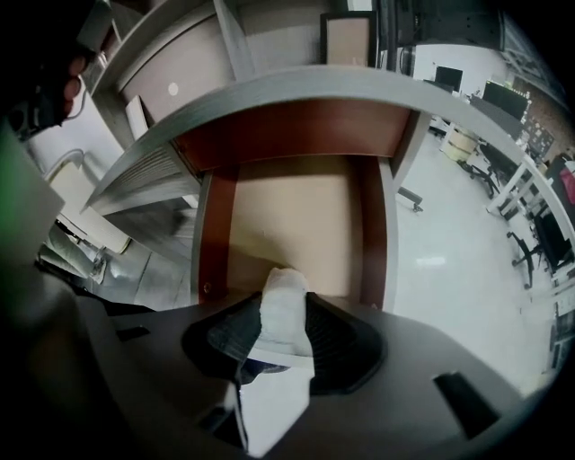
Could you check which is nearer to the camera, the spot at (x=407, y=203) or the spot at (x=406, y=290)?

The spot at (x=406, y=290)

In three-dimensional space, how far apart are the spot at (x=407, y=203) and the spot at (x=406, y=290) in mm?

644 mm

